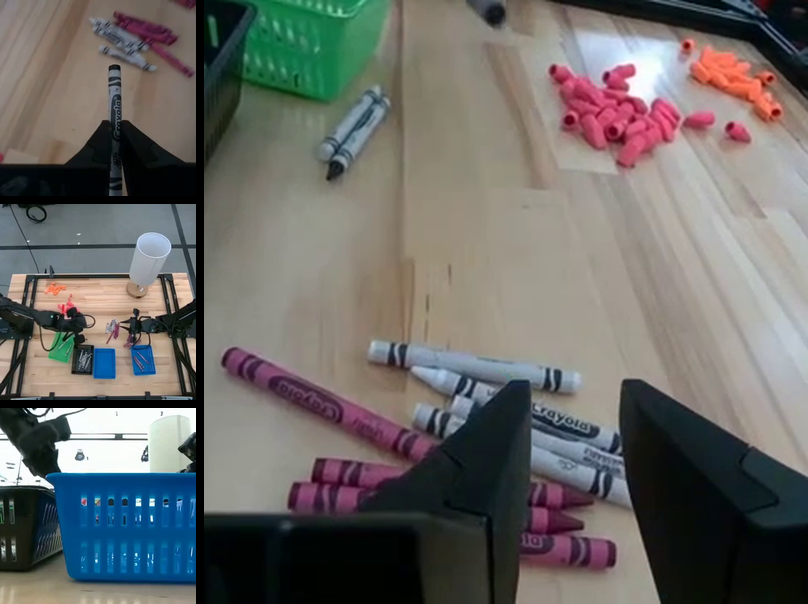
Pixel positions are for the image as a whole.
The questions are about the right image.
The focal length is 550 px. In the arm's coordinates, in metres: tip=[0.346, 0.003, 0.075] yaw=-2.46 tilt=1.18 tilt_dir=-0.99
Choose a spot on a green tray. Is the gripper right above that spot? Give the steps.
Green tray: pixel (315, 39)
Spot straight below the gripper: (500, 561)
Gap right in the image ≈ -0.120 m
Gap up in the image ≈ 0.242 m
Image right, in the arm's axes = (cos(yaw), sin(yaw)) = (cos(-2.46), sin(-2.46)) = (-0.777, -0.630)
Image up, in the arm's axes = (-sin(yaw), cos(yaw)) = (0.630, -0.777)
Move = gap right × image right + gap up × image up = -0.120 × (-0.777, -0.630) + 0.242 × (0.630, -0.777) = (0.246, -0.112) m
Target = tip + move = (0.346, 0.003) + (0.246, -0.112) = (0.592, -0.109) m
Distance to move = √(0.246² + (-0.112)²) = 0.270 m
Lined up (within 0.02 m)? 0.270 ≥ 0.02, so no
